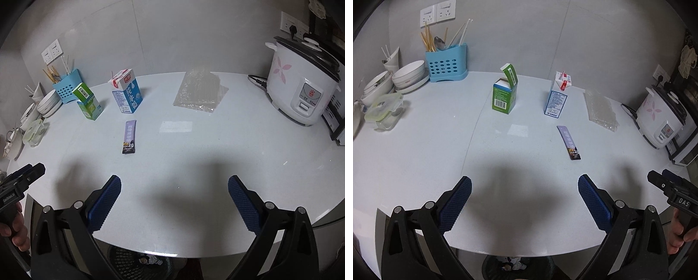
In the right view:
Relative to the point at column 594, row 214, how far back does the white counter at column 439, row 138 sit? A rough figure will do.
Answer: Roughly 18 centimeters.
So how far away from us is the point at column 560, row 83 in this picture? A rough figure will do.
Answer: Roughly 27 centimeters.
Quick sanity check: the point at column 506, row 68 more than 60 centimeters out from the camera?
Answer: No.
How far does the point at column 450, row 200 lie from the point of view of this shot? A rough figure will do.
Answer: Roughly 7 centimeters.
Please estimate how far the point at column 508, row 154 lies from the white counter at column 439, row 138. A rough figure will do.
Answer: Roughly 16 centimeters.
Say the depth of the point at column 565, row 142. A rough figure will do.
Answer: Roughly 30 centimeters.
